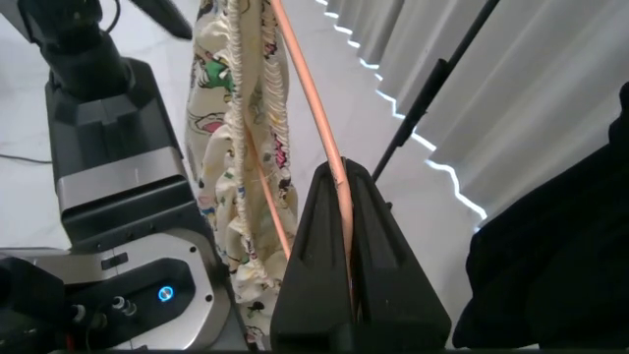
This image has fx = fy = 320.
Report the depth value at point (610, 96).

Its depth is about 93.3 cm.

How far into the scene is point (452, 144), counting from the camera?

Roughly 149.5 cm from the viewpoint.

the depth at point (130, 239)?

Roughly 38.1 cm.

